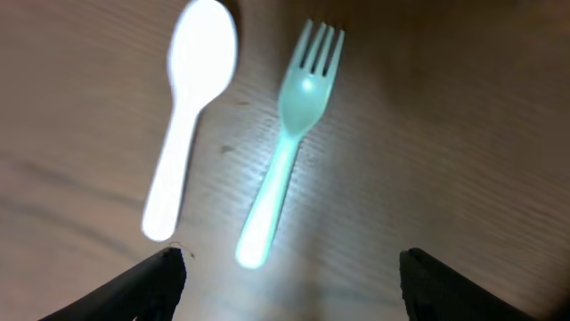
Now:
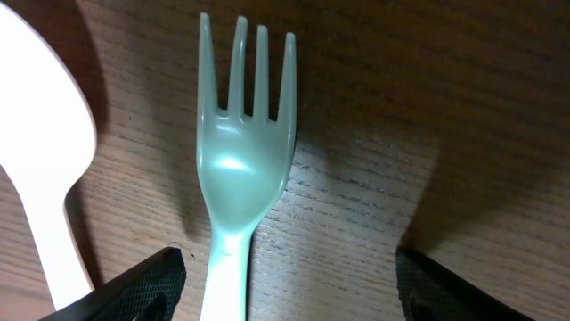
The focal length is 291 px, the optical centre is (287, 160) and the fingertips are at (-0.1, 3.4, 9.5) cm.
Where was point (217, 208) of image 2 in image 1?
[288, 118]
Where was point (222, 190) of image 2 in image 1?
[290, 108]
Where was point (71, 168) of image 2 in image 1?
[211, 89]
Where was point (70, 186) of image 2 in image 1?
[207, 101]
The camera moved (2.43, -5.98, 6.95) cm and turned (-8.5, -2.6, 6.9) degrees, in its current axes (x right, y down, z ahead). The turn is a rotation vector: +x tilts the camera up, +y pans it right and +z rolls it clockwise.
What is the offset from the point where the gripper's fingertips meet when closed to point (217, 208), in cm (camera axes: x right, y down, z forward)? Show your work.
Same point in image 1: (288, 118)
Lens distortion: small
Without the rotation = (288, 118) rotated by (8.5, 2.6, -6.9) degrees = (294, 72)
Shift in y = 72 - 208 = -136 px
Pixels from centre = 72 - 160 = -88 px
Depth = (focal length * move down - pixels from centre * move ahead) / shift = (291 * (-5.98) - (-88) * 6.95) / (-136) = (-1740.18 - (-611.6)) / (-136) = -1128.58 / (-136) = 8.3 cm
Right of the camera = (x - centre x) * depth / focal length = (217 - 287) * 8.3 / 291 = -2.0 cm
Down from the camera = (y - centre y) * depth / focal length = (208 - 160) * 8.3 / 291 = 1.4 cm
Offset = (right, down, depth) - fingertips = (-2.0, 1.4, 8.3) - (-0.1, 3.4, 9.5) = (-1.9, -2.0, -1.2) cm
Between the fingers? no
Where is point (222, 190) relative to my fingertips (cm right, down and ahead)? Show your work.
Same point in image 1: (290, 108)
Lens distortion: small
Without the rotation = (290, 108) rotated by (8.5, 2.6, -6.9) degrees = (294, 61)
Shift in y = 61 - 190 = -129 px
Pixels from centre = 61 - 160 = -99 px
Depth = (focal length * move down - pixels from centre * move ahead) / shift = (291 * (-5.98) - (-99) * 6.95) / (-129) = (-1740.18 - (-688.05)) / (-129) = -1052.13 / (-129) = 8.2 cm
Right of the camera = (x - centre x) * depth / focal length = (222 - 287) * 8.2 / 291 = -1.8 cm
Down from the camera = (y - centre y) * depth / focal length = (190 - 160) * 8.2 / 291 = 0.8 cm
Offset = (right, down, depth) - fingertips = (-1.8, 0.8, 8.2) - (-0.1, 3.4, 9.5) = (-1.7, -2.6, -1.3) cm
Between the fingers? no
